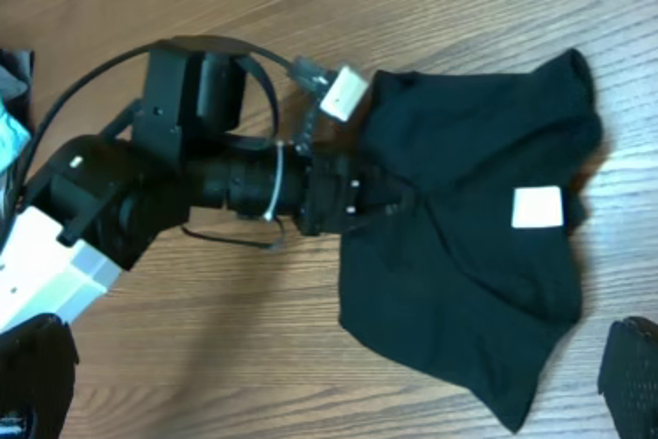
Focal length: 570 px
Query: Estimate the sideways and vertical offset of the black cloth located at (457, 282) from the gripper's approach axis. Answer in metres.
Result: 0.095 metres right and 0.227 metres down
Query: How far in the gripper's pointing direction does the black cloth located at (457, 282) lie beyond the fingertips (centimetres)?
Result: 29.8 centimetres
